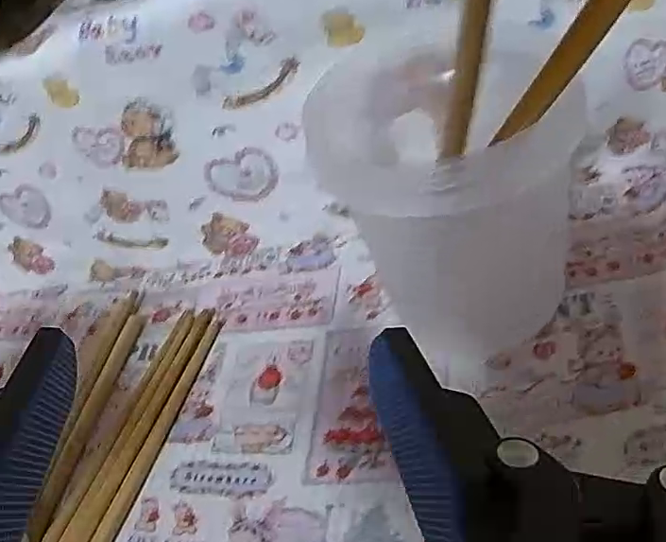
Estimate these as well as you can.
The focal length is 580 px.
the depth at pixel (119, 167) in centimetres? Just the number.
28
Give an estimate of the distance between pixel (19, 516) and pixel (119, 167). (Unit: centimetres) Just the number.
23
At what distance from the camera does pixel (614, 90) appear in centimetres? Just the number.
24
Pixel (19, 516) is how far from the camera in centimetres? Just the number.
8
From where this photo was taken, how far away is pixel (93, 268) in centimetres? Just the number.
33
